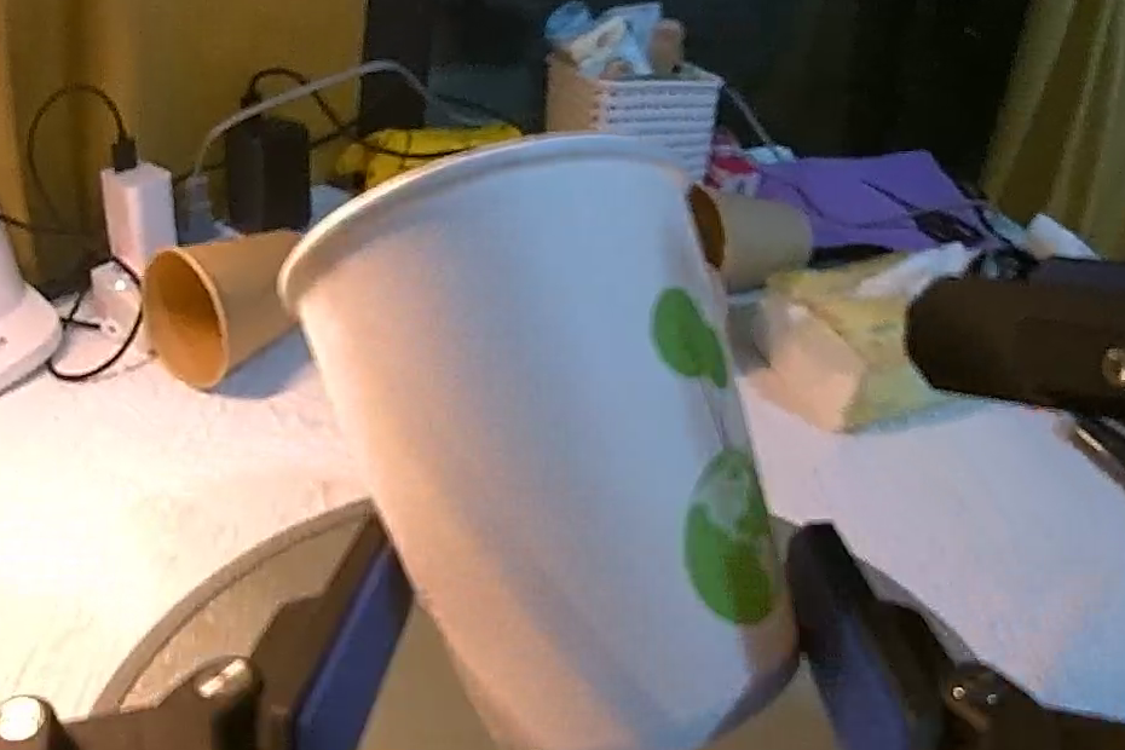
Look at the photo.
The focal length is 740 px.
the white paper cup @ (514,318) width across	53mm.
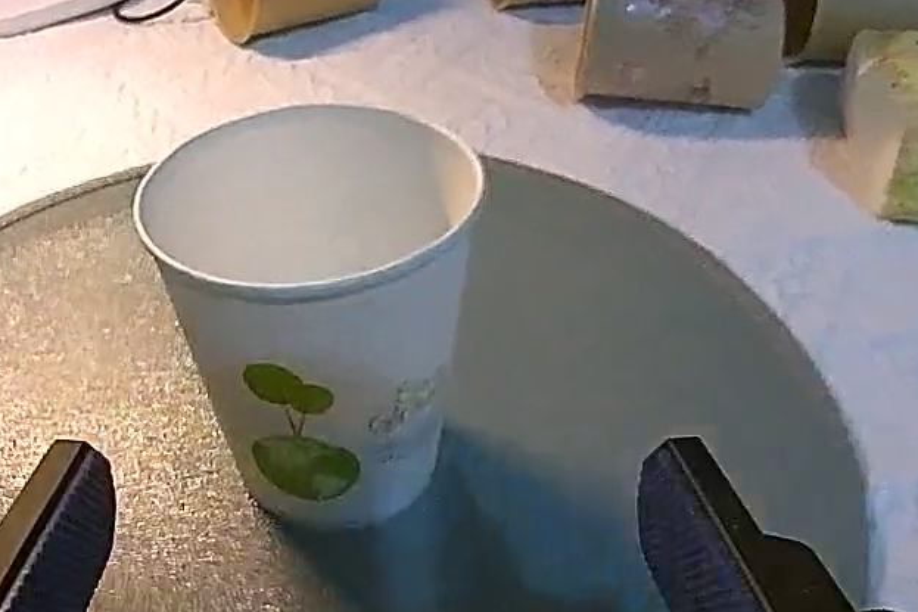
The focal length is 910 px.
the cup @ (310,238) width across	59mm.
